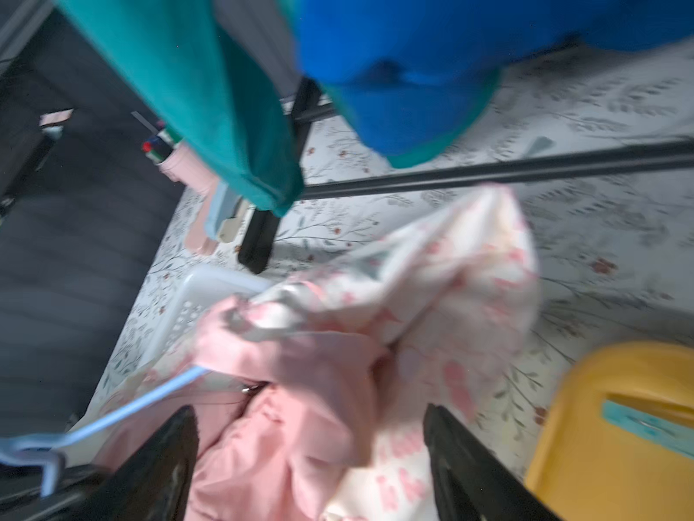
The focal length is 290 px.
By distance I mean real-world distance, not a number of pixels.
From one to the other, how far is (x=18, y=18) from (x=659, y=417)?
3.183 feet

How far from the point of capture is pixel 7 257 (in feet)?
1.532

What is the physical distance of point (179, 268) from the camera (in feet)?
1.913

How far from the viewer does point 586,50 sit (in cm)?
35.6

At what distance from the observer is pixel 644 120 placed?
30.2 centimetres

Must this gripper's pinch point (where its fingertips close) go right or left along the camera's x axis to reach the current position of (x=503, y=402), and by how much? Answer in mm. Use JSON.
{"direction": "right", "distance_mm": 141}

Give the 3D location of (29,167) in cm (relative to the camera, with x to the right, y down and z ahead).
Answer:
(-48.1, -13.1, 38.9)

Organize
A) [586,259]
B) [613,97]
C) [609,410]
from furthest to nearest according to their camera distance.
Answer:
[613,97], [586,259], [609,410]

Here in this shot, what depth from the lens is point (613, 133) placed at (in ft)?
1.017

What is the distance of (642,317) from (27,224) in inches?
34.14

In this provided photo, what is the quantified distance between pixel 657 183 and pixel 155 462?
38.8cm

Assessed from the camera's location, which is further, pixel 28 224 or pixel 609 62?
pixel 28 224

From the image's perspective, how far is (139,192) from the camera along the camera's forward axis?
650mm

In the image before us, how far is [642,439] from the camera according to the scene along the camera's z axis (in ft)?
0.737

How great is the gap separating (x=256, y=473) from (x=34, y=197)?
26.60 inches

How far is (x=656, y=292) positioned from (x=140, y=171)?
2.834ft

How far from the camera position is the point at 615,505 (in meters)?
0.218

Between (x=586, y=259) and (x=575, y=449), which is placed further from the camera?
(x=586, y=259)

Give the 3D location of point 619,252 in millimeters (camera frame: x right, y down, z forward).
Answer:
(226, -7, 271)

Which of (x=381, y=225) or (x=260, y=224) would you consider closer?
(x=381, y=225)

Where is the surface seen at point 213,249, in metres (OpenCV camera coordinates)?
(-0.260, -0.020, 0.540)

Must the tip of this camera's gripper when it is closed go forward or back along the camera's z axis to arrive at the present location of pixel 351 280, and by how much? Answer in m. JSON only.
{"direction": "forward", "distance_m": 0.049}

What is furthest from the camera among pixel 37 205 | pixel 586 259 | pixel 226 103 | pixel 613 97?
pixel 37 205

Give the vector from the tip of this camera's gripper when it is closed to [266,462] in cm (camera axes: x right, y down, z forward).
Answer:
(-3.8, 6.1, 7.3)

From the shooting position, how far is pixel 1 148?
41.4 cm

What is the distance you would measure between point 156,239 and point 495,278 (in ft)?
2.528

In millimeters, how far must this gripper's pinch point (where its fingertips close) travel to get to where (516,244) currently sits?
121
